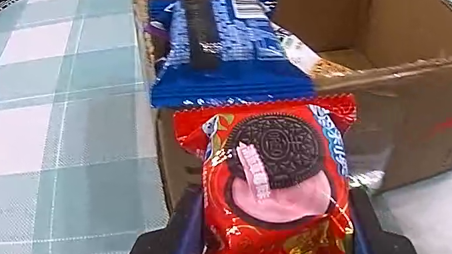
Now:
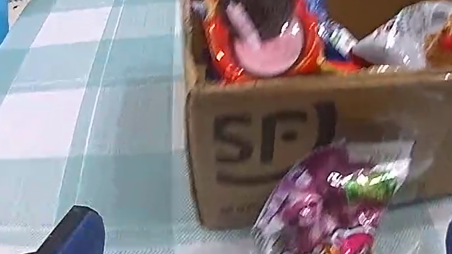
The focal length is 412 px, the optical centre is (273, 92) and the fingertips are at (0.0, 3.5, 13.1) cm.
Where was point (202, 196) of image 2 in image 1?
[174, 201]
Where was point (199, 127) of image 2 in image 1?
[167, 137]
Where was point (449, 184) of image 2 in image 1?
[408, 173]
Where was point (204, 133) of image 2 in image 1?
[172, 143]
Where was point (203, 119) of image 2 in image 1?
[170, 129]
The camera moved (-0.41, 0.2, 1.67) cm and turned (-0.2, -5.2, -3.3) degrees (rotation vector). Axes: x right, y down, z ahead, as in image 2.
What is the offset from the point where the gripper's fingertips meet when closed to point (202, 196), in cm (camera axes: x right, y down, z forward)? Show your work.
Match in image 1: (174, 201)
Lens distortion: small
Corrected for the turn = (174, 201) rotated by (0.2, 5.2, 3.3) degrees = (207, 193)
Shift in x = 207 - 202 = 5 px, too small to triangulate
Estimated depth: about 22.9 cm
Right of the camera: about -4.1 cm
Down from the camera: about 6.0 cm
From the fingertips = (right, down, depth) - fingertips = (-4.1, 6.0, 22.9) - (0.0, 3.5, 13.1) = (-4.1, 2.5, 9.8) cm
If I closed now, would that point be between the fingertips? no
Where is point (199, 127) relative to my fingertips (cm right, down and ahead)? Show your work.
Match in image 1: (167, 137)
Lens distortion: small
Corrected for the turn = (167, 137) rotated by (0.2, 5.2, 3.3) degrees = (204, 130)
Shift in x = 204 - 199 = 5 px, too small to triangulate
Estimated depth: about 19.0 cm
Right of the camera = (x - centre x) * depth / focal length = (199 - 273) * 19.0 / 412 = -3.4 cm
Down from the camera = (y - centre y) * depth / focal length = (127 - 92) * 19.0 / 412 = 1.6 cm
From the fingertips = (right, down, depth) - fingertips = (-3.4, 1.6, 19.0) - (0.0, 3.5, 13.1) = (-3.4, -1.9, 5.9) cm
If I closed now, would that point be between the fingertips? no
